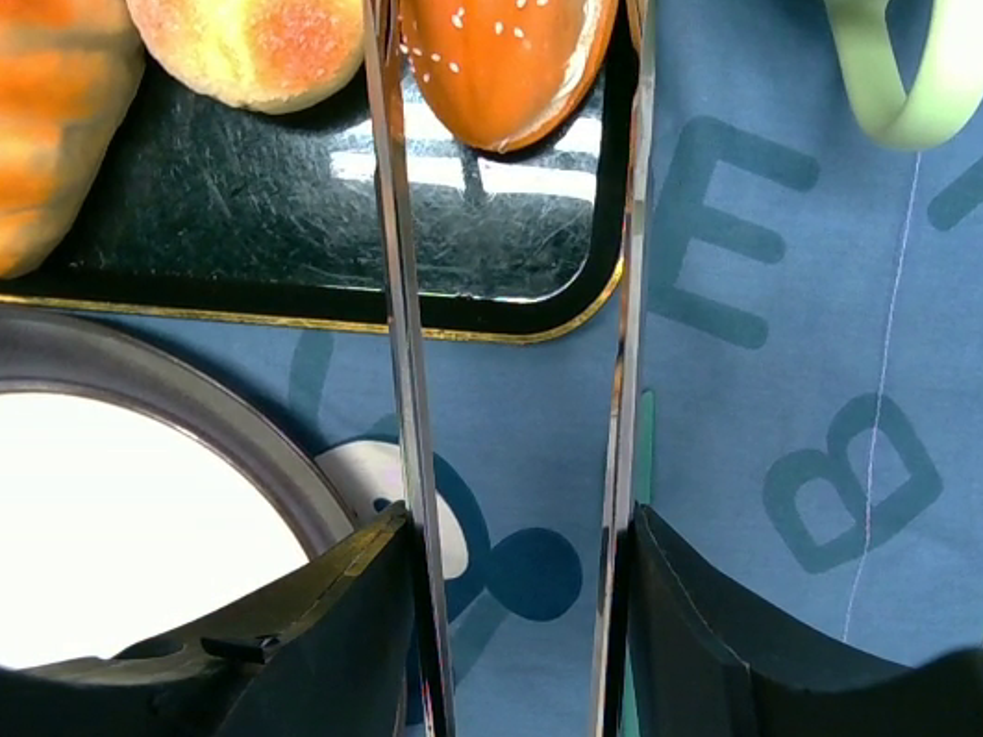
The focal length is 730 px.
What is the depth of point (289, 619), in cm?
8.7
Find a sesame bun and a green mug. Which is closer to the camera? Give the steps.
Sesame bun: pixel (506, 50), depth ≈ 17.4 cm
Green mug: pixel (913, 126), depth ≈ 14.3 cm
Compare the depths: 14.3 < 17.4
Answer: green mug
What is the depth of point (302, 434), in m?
0.23
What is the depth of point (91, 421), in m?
0.22
